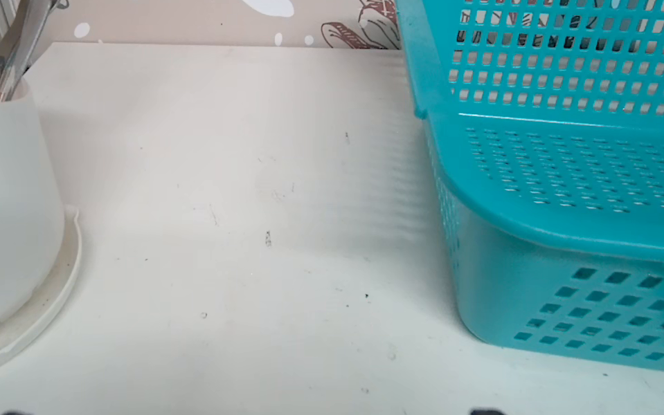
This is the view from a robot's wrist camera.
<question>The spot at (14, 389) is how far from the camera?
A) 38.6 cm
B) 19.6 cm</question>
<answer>B) 19.6 cm</answer>
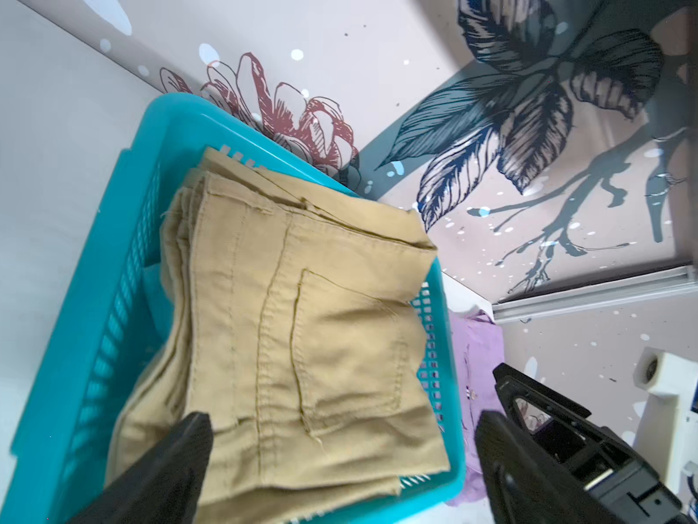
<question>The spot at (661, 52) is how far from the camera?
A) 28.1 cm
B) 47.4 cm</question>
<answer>A) 28.1 cm</answer>
